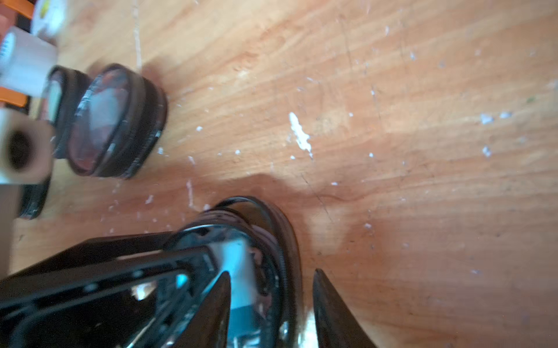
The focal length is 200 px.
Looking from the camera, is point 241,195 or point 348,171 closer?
point 348,171

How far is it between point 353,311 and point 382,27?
15.3 cm

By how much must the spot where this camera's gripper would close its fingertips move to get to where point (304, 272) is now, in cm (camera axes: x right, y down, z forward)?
(1.8, 0.7, 2.3)

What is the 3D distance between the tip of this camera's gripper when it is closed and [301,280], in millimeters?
30

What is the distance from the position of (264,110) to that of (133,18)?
0.241 m

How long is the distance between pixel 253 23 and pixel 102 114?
0.516 feet

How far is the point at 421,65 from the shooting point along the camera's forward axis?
0.106 m

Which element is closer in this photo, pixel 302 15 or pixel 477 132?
pixel 477 132

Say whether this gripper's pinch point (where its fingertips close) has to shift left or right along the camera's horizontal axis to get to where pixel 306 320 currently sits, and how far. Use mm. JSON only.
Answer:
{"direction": "right", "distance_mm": 19}

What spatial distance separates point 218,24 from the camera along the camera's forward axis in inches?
7.04

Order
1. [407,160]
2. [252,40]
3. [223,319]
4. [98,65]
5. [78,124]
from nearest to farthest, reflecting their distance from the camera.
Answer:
[223,319] → [407,160] → [252,40] → [78,124] → [98,65]

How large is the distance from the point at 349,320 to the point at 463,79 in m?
0.117

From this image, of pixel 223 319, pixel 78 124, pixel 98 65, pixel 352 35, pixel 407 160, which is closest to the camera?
pixel 223 319

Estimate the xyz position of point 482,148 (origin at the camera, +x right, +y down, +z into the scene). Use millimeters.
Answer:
(98, -9, 91)

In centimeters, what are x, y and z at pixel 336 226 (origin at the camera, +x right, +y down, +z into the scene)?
(3.7, 3.1, 11.4)

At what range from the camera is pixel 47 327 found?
79 mm

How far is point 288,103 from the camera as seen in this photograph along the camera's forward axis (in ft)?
0.451

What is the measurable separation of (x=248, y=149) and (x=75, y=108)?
230 millimetres

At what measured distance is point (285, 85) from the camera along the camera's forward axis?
141 millimetres

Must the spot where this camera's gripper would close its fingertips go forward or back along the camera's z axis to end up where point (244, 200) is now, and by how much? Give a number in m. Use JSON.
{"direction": "forward", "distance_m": 0.043}

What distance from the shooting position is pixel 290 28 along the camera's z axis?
145 millimetres

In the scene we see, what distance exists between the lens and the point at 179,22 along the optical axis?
205 mm

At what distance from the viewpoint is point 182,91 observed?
18.9 cm

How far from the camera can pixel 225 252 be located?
110 mm

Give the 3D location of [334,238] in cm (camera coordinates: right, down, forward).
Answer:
(3.6, 3.7, 11.3)

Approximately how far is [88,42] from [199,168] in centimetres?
31.3
